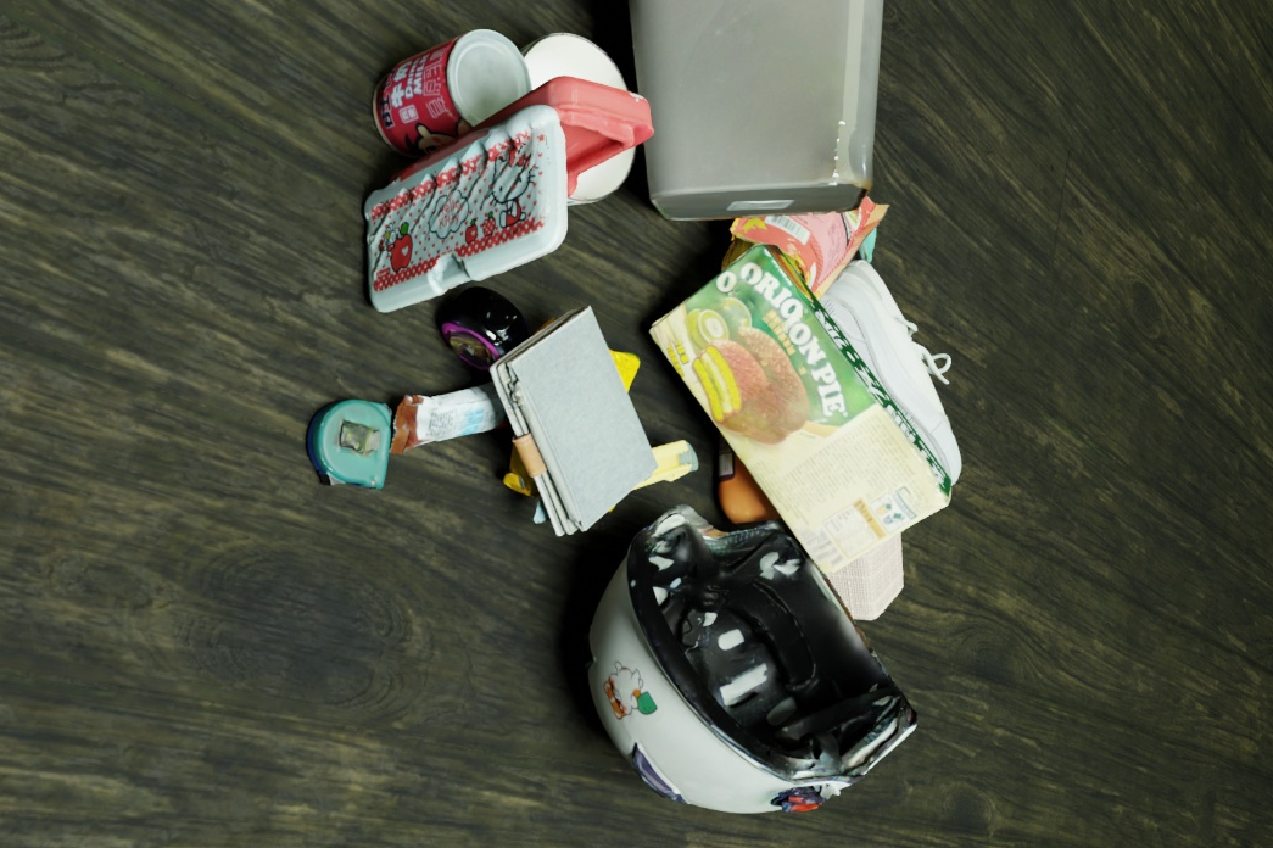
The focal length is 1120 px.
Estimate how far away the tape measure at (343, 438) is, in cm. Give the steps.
Edge pixels: (348, 399), (348, 484)
Actual size across the line of sight ~ 5.4 cm
Apparent size = 484 - 399 = 85 px
Distance from the camera = focal length * actual size / apparent size = 1120 * 5.4 / 85 = 71.2 cm
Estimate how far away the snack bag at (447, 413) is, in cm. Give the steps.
Edge pixels: (392, 427), (500, 400)
Actual size across the line of sight ~ 7.6 cm
Apparent size = sqrt((500 - 392)**2 + (427 - 400)**2) = 111 px
Distance from the camera = focal length * actual size / apparent size = 1120 * 7.6 / 111 = 76.7 cm
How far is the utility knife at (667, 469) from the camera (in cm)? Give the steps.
Edge pixels: (538, 504), (696, 454)
Actual size across the line of sight ~ 12.2 cm
Apparent size = sqrt((696 - 538)**2 + (504 - 454)**2) = 166 px
Distance from the camera = focal length * actual size / apparent size = 1120 * 12.2 / 166 = 82.3 cm
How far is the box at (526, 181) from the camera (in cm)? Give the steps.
Edge pixels: (366, 278), (648, 106)
Actual size across the line of sight ~ 20.0 cm
Apparent size = sqrt((648 - 366)**2 + (278 - 106)**2) = 330 px
Distance from the camera = focal length * actual size / apparent size = 1120 * 20.0 / 330 = 67.9 cm
